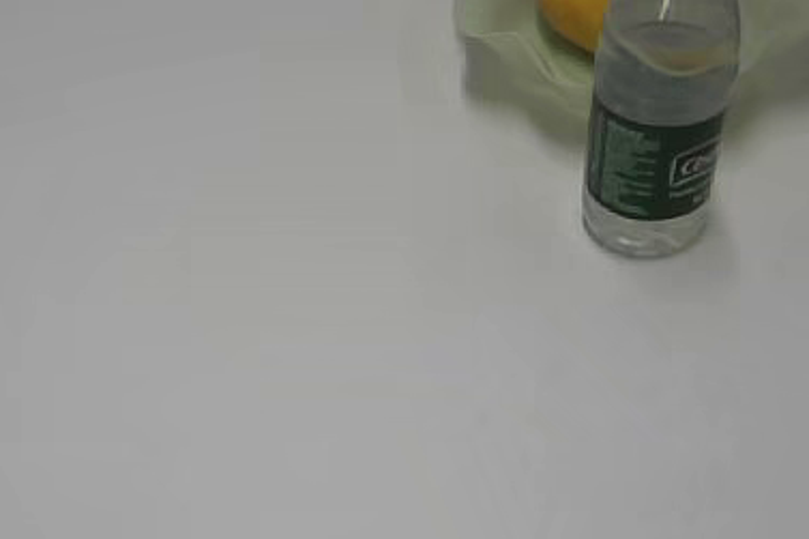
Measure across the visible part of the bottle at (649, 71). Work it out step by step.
Physical size ≈ 5.6 cm
Endpoints: (595, 66), (732, 79)
Size in pixels = √((732 − 595)² + (79 − 66)²) = 138 px
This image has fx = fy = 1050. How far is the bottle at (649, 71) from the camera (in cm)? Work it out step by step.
Depth = focal length × physical size ÷ size in pixels = 1050 × 5.6 ÷ 138 = 42.6 cm
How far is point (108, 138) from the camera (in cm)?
58.7
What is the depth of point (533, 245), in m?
0.51
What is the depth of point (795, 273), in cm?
48.8
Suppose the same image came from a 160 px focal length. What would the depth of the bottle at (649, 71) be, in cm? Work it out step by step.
Depth = focal length × physical size ÷ size in pixels = 160 × 5.6 ÷ 138 = 6.5 cm
